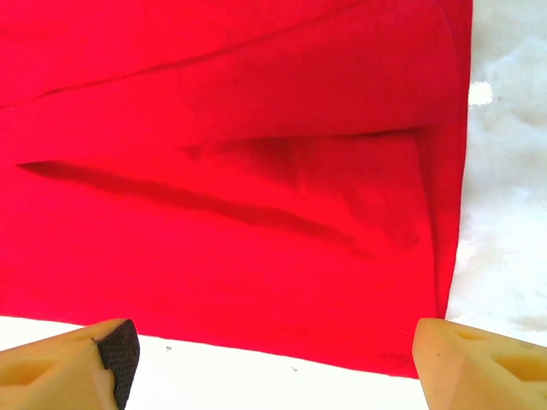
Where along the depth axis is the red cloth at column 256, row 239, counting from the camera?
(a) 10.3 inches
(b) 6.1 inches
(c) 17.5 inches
b
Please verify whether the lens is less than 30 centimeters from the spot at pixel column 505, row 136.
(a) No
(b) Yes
b
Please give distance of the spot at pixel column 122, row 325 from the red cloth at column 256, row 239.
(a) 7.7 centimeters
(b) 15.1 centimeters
a
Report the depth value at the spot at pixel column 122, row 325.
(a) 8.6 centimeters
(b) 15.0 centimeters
a
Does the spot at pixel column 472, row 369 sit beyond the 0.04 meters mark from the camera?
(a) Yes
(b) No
a
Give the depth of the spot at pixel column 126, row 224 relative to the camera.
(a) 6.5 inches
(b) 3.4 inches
a
